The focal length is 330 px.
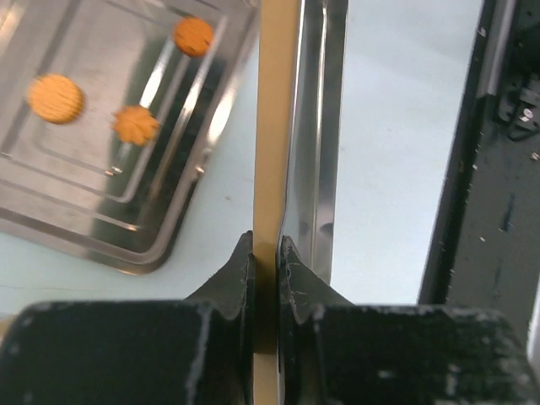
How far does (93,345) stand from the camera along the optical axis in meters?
0.032

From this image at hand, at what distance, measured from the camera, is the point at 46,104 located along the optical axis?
1.075 ft

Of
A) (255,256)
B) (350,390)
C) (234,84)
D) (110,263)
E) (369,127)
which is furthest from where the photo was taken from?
(369,127)

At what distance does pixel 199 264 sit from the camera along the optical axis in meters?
0.353

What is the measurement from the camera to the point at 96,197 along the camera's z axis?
0.340m

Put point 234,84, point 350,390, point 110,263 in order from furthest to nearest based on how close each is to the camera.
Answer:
point 234,84 → point 110,263 → point 350,390

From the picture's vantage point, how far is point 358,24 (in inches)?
15.69

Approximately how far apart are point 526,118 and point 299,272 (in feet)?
1.510

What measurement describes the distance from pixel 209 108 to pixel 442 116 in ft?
0.937

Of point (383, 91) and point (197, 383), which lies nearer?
point (197, 383)

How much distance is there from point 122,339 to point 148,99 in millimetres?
367

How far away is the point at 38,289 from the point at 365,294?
1.138 feet

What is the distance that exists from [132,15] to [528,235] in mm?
538

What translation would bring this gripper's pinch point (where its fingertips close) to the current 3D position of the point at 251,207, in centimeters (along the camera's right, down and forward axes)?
(-2.1, -1.5, 21.6)

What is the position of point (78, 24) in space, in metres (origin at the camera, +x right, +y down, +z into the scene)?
(-0.208, -0.193, 0.349)

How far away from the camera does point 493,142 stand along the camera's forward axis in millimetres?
412

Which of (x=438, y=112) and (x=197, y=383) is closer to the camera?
(x=197, y=383)

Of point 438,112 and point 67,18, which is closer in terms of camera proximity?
point 67,18

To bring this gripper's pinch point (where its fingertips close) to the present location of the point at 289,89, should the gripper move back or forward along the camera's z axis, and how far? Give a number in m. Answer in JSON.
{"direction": "back", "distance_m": 0.054}

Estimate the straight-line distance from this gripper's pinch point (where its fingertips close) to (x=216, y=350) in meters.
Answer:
0.110

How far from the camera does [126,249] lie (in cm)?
34.1

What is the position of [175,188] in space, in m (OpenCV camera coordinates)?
(-0.104, -0.018, 0.353)

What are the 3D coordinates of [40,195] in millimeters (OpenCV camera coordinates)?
(-237, -10, 332)

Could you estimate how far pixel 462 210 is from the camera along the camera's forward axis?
404 mm

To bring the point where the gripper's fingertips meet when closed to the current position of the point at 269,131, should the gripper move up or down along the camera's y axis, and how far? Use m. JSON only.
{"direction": "up", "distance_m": 0.040}

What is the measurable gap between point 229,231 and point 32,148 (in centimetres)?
21.8

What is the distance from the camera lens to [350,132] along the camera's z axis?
1.273 ft
